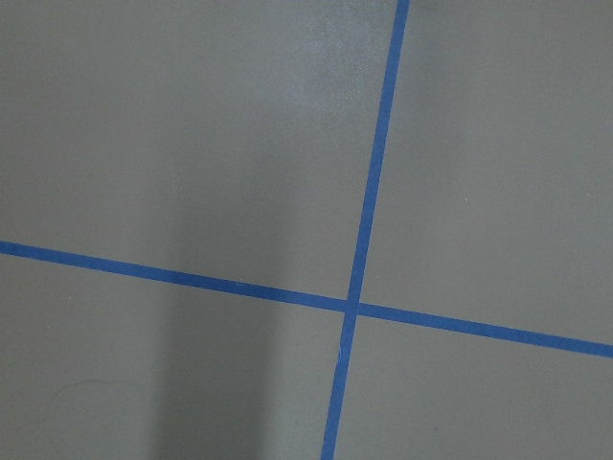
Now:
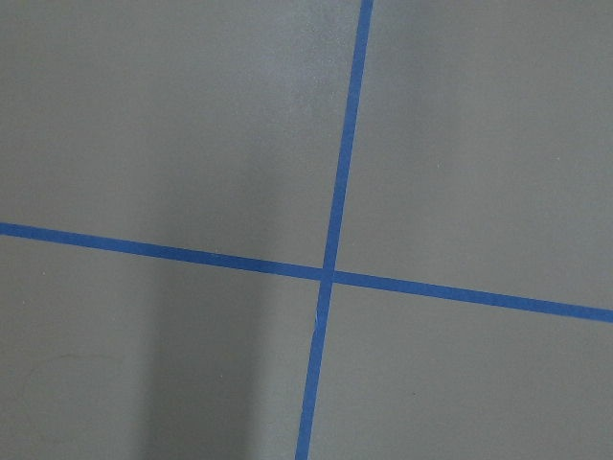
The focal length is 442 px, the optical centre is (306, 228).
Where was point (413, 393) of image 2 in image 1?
[435, 428]
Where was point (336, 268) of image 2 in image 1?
[361, 301]
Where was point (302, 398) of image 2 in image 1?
[323, 430]
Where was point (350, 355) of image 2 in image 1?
[372, 388]
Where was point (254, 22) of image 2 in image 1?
[283, 51]
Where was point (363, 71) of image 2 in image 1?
[392, 102]
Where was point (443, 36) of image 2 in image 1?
[474, 68]
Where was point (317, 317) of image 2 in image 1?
[340, 349]
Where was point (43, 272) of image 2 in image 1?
[69, 297]
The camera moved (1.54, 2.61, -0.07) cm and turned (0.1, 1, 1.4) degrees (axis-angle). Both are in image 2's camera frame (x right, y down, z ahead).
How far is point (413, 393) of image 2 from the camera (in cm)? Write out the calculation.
In image 1: (435, 428)
Lens distortion: small
With the camera's turn undone = (435, 428) rotated by (-0.1, -1, -1.4) degrees = (432, 425)
Parallax in y = 425 - 393 = 32 px
Pixels from centre = 425 - 228 = 197 px
Depth = (focal length * move down - pixels from centre * move ahead) / parallax = (442 * 2.61 - 197 * (-0.07)) / 32 = (1153.62 - (-13.79)) / 32 = 1167.41 / 32 = 36.5 cm
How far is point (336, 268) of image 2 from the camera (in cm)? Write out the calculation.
In image 1: (361, 301)
Lens distortion: small
With the camera's turn undone = (361, 301) rotated by (-0.1, -1, -1.4) degrees = (355, 300)
Parallax in y = 300 - 268 = 32 px
Pixels from centre = 300 - 228 = 72 px
Depth = (focal length * move down - pixels from centre * move ahead) / parallax = (442 * 2.61 - 72 * (-0.07)) / 32 = (1153.62 - (-5.04)) / 32 = 1158.66 / 32 = 36.2 cm
